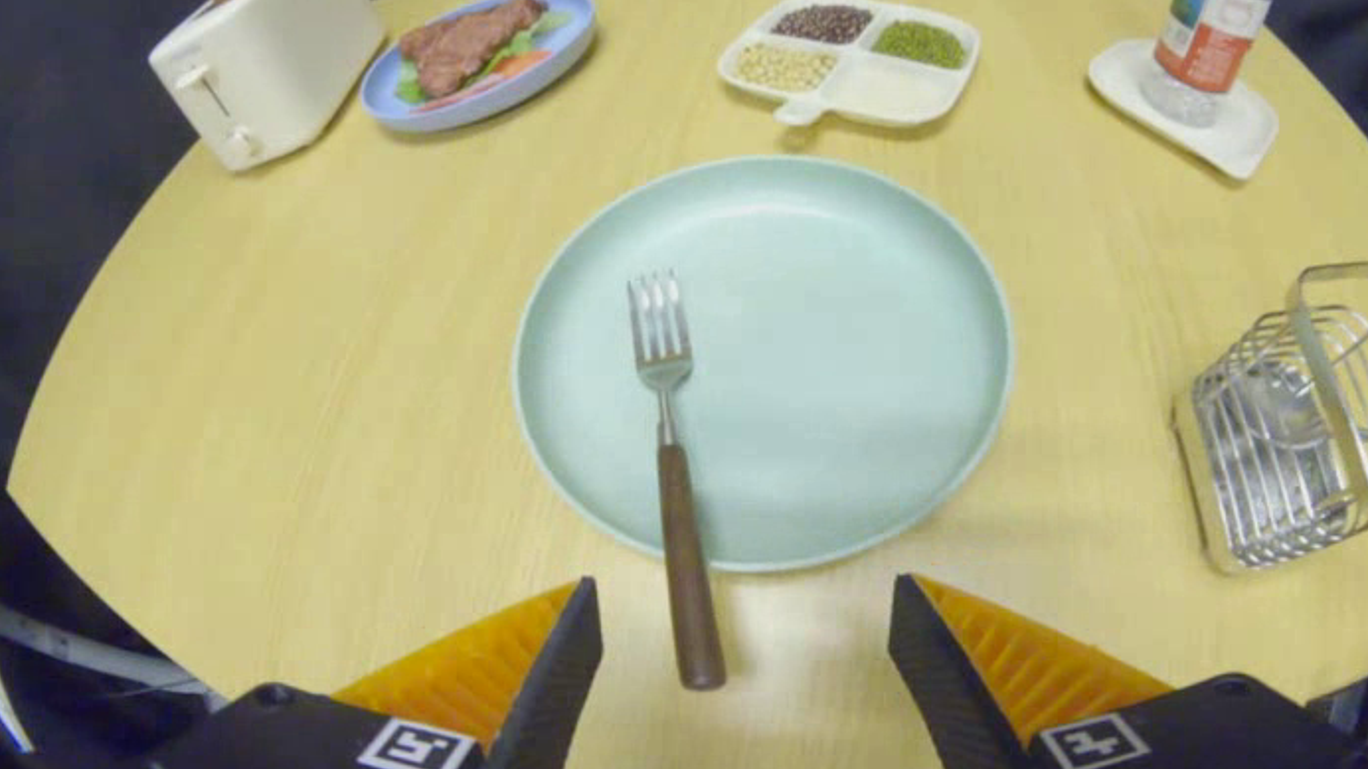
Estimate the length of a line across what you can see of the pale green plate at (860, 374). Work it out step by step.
True span ≈ 19.9 cm
Edge pixels: (514, 364), (1013, 364)
Span in pixels = 1013 − 514 = 499 px
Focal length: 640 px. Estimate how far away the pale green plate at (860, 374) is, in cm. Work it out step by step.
Depth = focal length × true span ÷ span in pixels = 640 × 19.9 ÷ 499 = 25.5 cm
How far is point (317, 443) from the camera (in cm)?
24.9
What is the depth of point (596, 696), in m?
0.179
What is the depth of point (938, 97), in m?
0.360
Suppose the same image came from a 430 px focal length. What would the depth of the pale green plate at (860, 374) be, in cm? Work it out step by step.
Depth = focal length × true span ÷ span in pixels = 430 × 19.9 ÷ 499 = 17.1 cm
